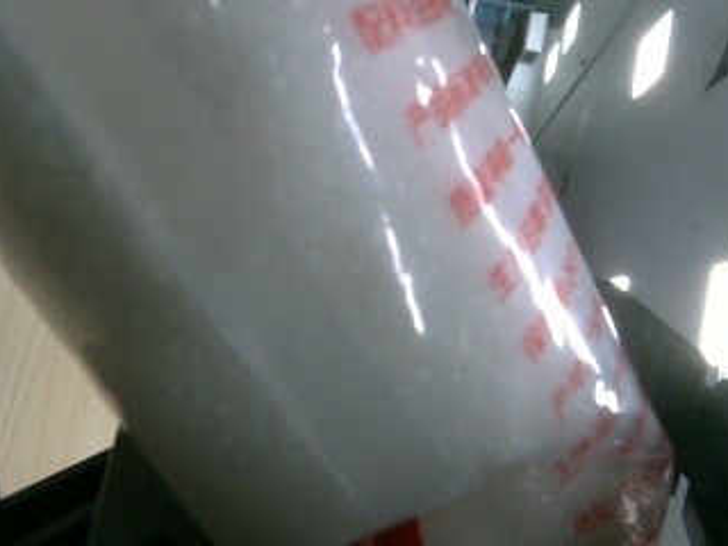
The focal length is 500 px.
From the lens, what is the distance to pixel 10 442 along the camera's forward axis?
25.0 centimetres

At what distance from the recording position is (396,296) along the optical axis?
5.4 cm

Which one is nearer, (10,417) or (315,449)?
(315,449)

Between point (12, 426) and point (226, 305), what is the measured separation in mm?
263

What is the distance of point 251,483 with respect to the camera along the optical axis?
0.058 m

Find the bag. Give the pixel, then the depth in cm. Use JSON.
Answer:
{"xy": [301, 283], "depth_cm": 5.2}

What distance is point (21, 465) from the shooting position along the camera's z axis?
261 millimetres

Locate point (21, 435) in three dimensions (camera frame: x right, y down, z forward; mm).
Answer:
(-173, 82, 256)

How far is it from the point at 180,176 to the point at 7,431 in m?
0.266

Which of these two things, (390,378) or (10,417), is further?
(10,417)

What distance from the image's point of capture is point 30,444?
0.265 m

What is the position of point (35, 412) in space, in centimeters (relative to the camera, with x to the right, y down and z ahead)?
(-17.0, 7.3, 26.3)

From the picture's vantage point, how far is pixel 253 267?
0.051 m

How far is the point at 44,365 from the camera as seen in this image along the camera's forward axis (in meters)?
0.263

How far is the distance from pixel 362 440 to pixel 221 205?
3.0 cm

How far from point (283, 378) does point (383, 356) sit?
0.44 inches

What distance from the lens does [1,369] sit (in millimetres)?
236
